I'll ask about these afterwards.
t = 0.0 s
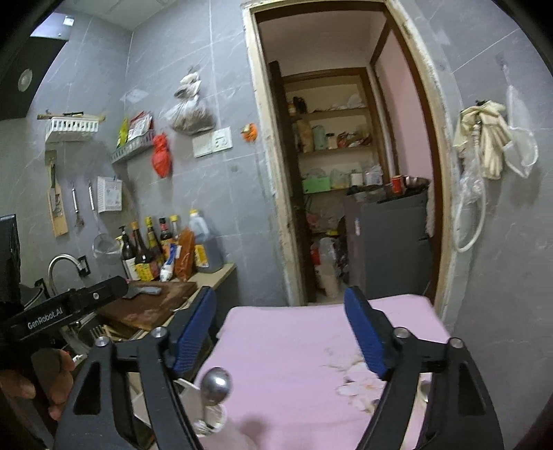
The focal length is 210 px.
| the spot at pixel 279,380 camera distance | 29.9 centimeters |
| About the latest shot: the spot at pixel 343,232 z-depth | 169.0 centimeters |
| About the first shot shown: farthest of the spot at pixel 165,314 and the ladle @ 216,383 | the spot at pixel 165,314 |
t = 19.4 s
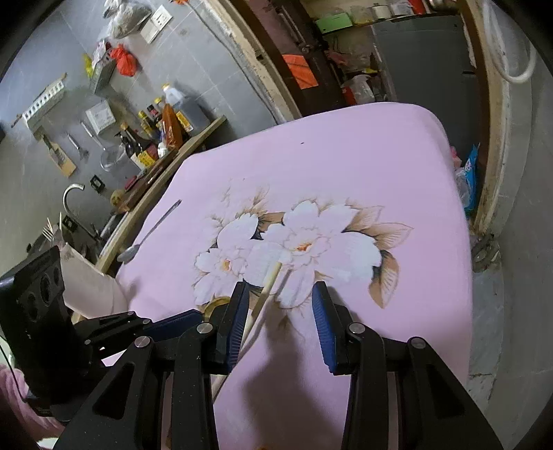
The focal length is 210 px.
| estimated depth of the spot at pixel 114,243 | 44.2 centimeters |
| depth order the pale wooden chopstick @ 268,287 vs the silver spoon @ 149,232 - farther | the silver spoon |
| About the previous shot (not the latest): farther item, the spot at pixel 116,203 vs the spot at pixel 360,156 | the spot at pixel 360,156 |
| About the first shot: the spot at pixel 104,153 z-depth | 71.1 centimeters |
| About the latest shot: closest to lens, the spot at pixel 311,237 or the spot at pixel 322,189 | the spot at pixel 311,237 |
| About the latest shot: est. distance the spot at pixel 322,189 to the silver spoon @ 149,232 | 31.3 centimeters |
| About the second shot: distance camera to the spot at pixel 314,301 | 11.1 centimeters |
